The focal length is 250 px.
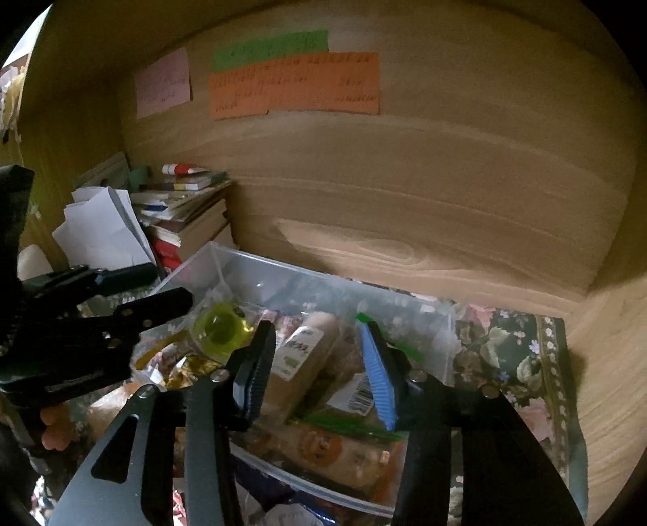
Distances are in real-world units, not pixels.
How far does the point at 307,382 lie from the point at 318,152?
215 millimetres

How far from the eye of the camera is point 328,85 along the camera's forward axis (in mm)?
191

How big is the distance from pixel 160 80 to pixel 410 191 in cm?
37.2

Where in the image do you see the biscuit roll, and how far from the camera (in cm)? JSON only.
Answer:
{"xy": [301, 356], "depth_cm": 18.1}

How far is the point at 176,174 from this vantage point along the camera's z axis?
30.1 centimetres

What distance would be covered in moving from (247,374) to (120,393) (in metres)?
0.180

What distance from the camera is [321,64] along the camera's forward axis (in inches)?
7.02

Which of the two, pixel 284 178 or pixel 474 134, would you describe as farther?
pixel 284 178

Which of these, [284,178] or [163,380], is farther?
[284,178]

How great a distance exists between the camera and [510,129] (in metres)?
0.147

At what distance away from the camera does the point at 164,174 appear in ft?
1.106

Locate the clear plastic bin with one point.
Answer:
(283, 279)

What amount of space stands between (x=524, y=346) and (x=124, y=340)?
0.354 metres

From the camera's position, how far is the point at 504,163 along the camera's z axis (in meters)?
0.169

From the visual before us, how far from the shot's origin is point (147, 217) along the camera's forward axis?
24.1cm

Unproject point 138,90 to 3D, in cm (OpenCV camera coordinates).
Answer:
(-28.6, -28.9, 24.5)

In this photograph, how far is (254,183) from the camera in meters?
0.293

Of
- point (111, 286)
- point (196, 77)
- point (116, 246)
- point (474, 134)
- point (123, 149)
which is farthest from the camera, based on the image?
point (123, 149)

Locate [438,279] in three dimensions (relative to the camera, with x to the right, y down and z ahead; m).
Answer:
(0.144, 0.011, 0.275)
